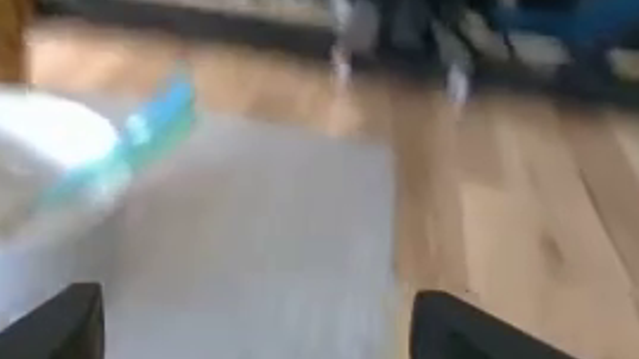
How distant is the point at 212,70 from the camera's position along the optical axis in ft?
2.50

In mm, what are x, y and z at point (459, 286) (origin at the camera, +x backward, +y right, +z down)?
(-471, 81, 64)

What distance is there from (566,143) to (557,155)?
39mm

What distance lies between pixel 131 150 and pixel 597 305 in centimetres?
28.8

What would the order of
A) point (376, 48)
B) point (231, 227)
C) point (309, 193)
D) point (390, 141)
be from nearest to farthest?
point (231, 227), point (309, 193), point (390, 141), point (376, 48)

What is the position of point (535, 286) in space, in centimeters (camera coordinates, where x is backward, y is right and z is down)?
(-48.6, 12.8, 6.5)

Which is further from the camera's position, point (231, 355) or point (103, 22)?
point (103, 22)

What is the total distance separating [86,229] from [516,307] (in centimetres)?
26.0

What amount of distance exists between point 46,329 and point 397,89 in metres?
0.72

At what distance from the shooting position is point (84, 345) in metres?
0.09

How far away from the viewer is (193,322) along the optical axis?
0.40m

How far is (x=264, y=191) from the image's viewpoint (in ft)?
1.78

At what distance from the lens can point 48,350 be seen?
0.255 ft

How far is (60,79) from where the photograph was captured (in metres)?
0.68

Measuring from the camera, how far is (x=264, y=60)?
32.24 inches

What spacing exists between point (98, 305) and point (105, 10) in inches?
31.13

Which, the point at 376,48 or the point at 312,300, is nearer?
the point at 312,300

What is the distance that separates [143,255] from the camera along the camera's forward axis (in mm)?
445

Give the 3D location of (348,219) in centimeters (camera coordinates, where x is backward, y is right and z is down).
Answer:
(-52.4, 1.7, 2.7)

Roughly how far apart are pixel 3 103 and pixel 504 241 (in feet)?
1.08

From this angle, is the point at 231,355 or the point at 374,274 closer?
the point at 231,355

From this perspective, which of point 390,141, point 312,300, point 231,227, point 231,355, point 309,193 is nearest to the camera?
point 231,355

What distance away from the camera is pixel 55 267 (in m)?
0.31
